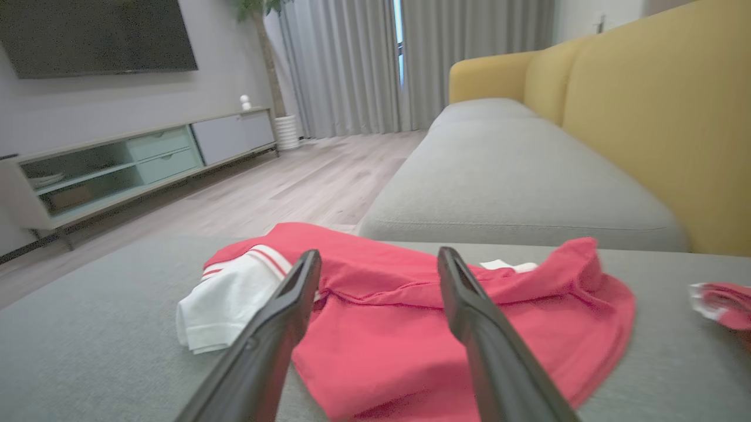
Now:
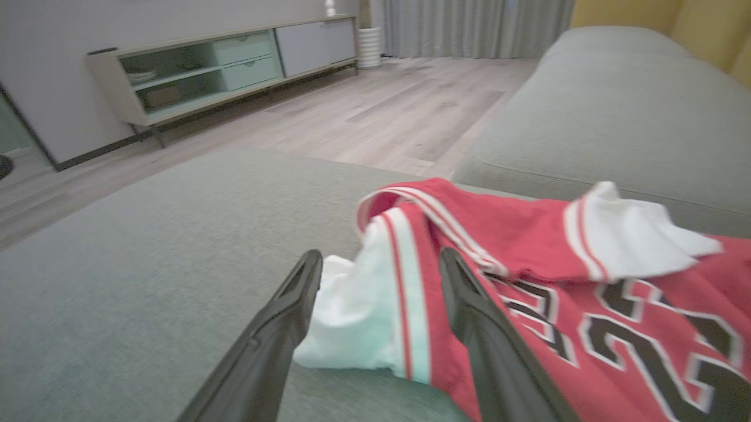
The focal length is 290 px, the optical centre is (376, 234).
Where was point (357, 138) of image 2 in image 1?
[282, 213]
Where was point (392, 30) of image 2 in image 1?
[306, 116]
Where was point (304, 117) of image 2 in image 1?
[228, 200]
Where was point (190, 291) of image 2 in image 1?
[100, 370]
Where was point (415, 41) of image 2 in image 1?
[329, 124]
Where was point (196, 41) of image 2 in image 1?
[108, 142]
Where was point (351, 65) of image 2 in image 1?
[272, 148]
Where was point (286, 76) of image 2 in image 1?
[206, 165]
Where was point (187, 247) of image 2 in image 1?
[97, 335]
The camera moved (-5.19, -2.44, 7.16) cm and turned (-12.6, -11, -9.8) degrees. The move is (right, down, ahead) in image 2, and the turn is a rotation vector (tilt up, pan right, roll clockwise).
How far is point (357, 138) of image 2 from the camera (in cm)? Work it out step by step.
In image 1: (282, 213)
Lens distortion: small
Without the rotation = (282, 213) rotated by (12.6, 11, 9.8) degrees = (348, 138)
Disparity in x = 348 − 357 = -9 px, too small to triangulate
Estimated depth ≈ 147.7 cm
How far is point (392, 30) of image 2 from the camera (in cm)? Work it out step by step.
In image 1: (306, 116)
Lens distortion: small
Without the rotation = (306, 116) rotated by (12.6, 11, 9.8) degrees = (387, 30)
Disparity in x = 387 − 392 = -5 px, too small to triangulate
Estimated depth ≈ 325.5 cm
